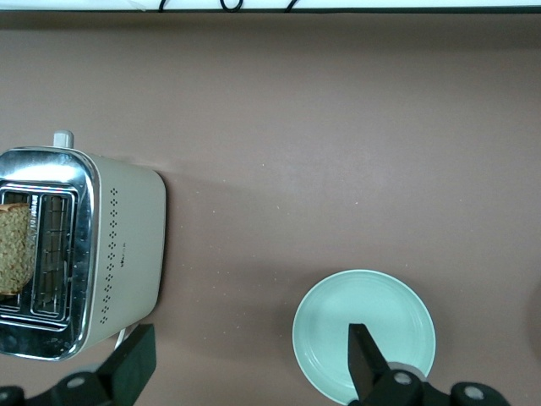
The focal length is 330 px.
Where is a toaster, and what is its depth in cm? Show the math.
Pixel: (111, 255)
Opposite edges: (83, 152), (83, 349)
Span in pixels = 349 - 152 = 197 px
Real span ≈ 22.9 cm
Distance = focal length · real span / span in pixels = 330 · 22.9 / 197 = 38.4 cm
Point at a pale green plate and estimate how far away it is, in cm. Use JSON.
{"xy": [385, 309], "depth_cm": 47.6}
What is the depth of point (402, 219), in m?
0.48
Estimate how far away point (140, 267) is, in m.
0.47
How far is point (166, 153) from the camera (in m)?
0.55
